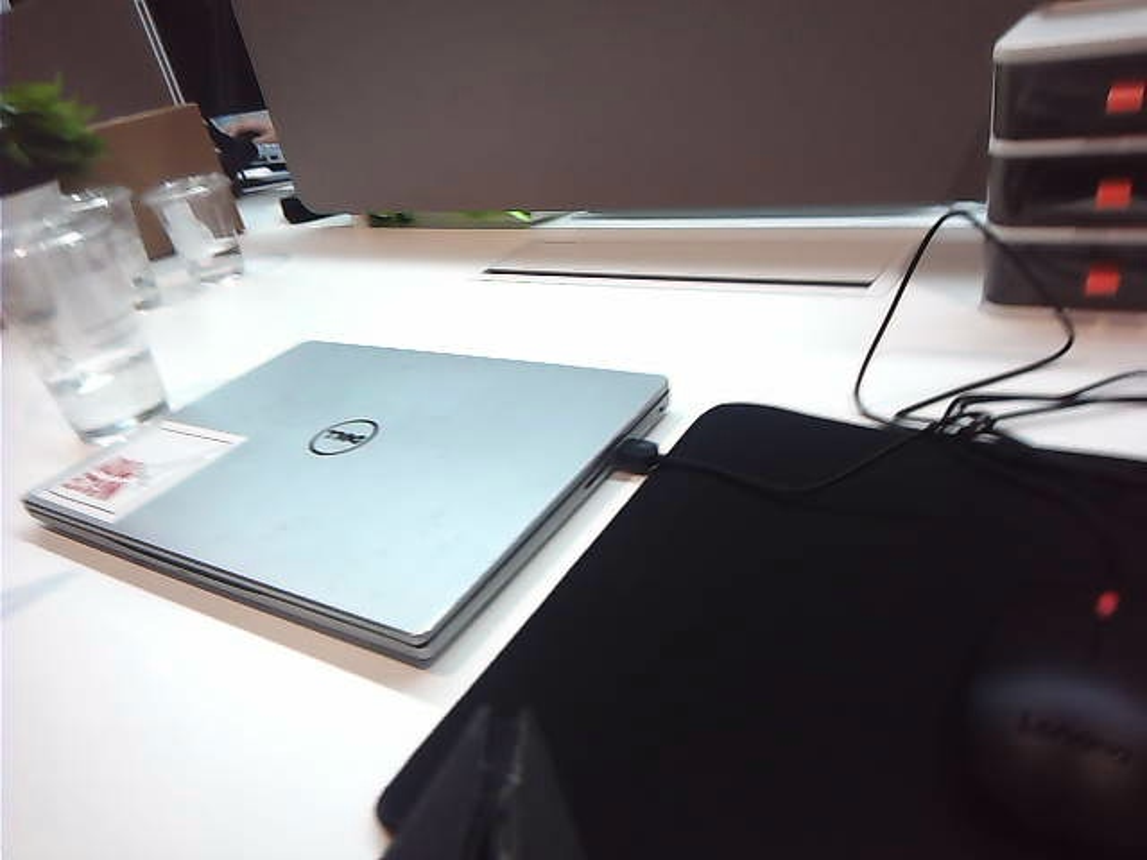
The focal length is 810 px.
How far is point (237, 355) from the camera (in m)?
0.70
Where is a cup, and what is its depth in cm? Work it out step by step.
Pixel: (192, 206)
Edges: (183, 177), (205, 280)
Apparent span = √((205 - 183)² + (280 - 177)²) = 105 px
True span ≈ 11.3 cm
Depth = focal length × true span / apparent span = 810 × 11.3 / 105 = 87.2 cm
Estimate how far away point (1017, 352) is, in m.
0.47
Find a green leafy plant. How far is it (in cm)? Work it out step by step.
Pixel: (49, 142)
Edges: (51, 83), (51, 176)
Apparent span = 176 - 83 = 93 px
True span ≈ 10.3 cm
Depth = focal length × true span / apparent span = 810 × 10.3 / 93 = 89.7 cm
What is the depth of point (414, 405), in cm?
50.2
